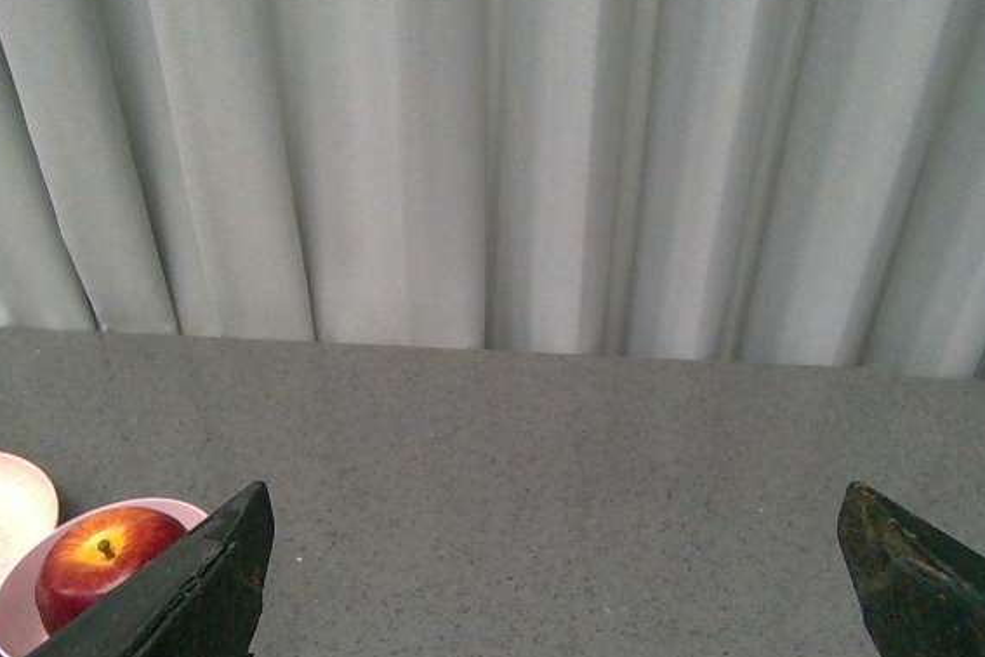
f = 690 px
**My hand camera: how far up or down to the apple from my aim? A rough figure will do. Answer in a sentence.**
The up/down move of the end effector in its own frame that lines it up with the apple is 19 cm down.

**Is the target, the apple, left or right of where the fingers are? Answer in a sentence.**
Horizontally, the apple is offset from the gripper to the left.

**Along the approach direction, how far is the apple past the fingertips? A rough figure will do. Answer in a sentence.**
The gripper's remaining advance to be level with the apple is 18 cm.

